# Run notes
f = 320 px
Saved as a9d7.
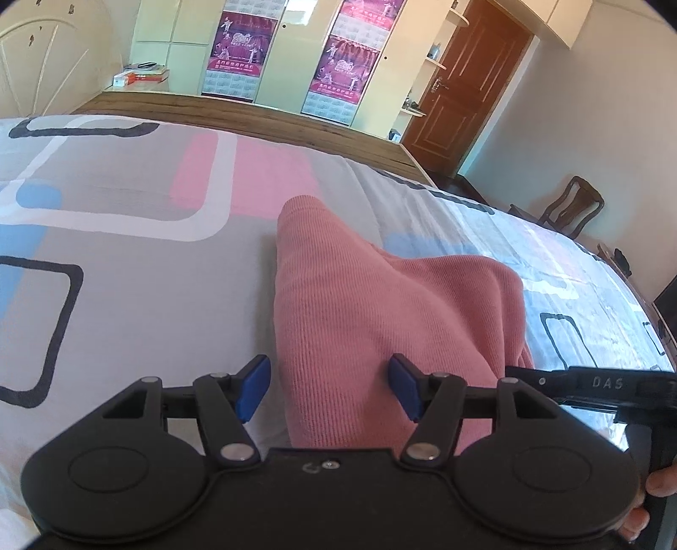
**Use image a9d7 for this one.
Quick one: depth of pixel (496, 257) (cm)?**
39.6 cm

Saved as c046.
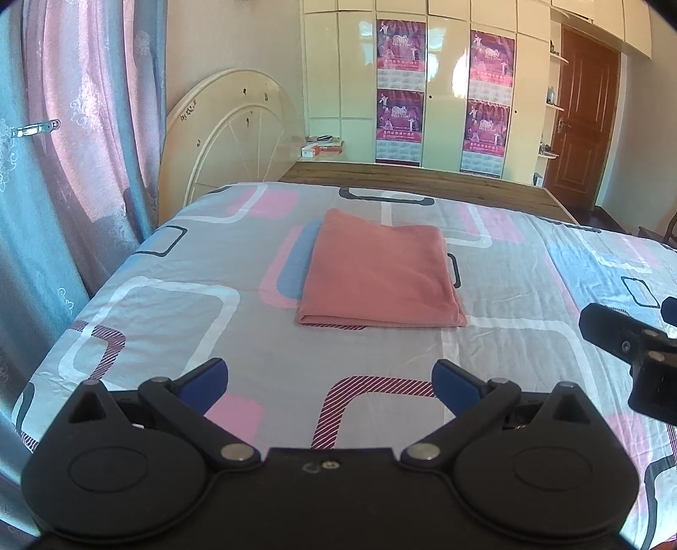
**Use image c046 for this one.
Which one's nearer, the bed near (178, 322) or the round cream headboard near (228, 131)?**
the bed

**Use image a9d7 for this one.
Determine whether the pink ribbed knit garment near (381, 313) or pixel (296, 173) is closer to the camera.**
the pink ribbed knit garment near (381, 313)

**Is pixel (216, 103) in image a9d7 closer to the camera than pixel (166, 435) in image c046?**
no

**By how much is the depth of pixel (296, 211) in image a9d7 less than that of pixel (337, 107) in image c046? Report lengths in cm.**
212.7 cm

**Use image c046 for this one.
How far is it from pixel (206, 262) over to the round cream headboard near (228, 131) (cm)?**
96.2 cm

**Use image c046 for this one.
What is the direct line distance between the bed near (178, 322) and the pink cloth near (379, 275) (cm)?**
33.2 cm

